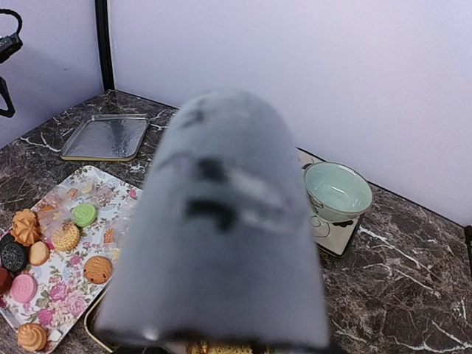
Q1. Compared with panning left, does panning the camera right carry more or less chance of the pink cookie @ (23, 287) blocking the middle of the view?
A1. less

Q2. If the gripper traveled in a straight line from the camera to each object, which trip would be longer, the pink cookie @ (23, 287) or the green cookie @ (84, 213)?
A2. the green cookie

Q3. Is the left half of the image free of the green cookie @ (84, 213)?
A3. no

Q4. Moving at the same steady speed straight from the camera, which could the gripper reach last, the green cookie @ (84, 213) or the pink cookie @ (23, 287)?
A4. the green cookie

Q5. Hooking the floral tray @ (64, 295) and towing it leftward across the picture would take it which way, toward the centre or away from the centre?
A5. away from the centre

